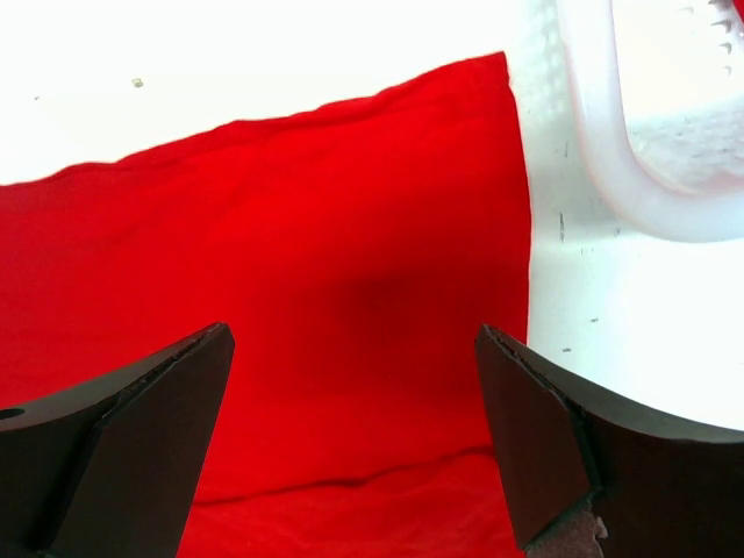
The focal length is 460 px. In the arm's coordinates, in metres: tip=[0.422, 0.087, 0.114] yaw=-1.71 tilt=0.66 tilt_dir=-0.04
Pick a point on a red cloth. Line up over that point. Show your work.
Red cloth: at (352, 233)
Where the gripper would land: (375, 273)
Offset right in the image ~ -0.012 m
Offset up in the image ~ 0.022 m
Image right, in the arm's axes = (cos(yaw), sin(yaw)) = (cos(-1.71), sin(-1.71)) = (-0.139, -0.990)
Image up, in the arm's axes = (-sin(yaw), cos(yaw)) = (0.990, -0.139)
Move = offset right * image right + offset up * image up = -0.012 * (-0.139, -0.990) + 0.022 * (0.990, -0.139) = (0.023, 0.009) m
Goal = tip + move = (0.422, 0.087) + (0.023, 0.009) = (0.445, 0.096) m
Length of the move = sqrt(0.023**2 + 0.009**2) = 0.025 m
Lined up before the move (within 0.02 m)? 0.025 >= 0.02, so no
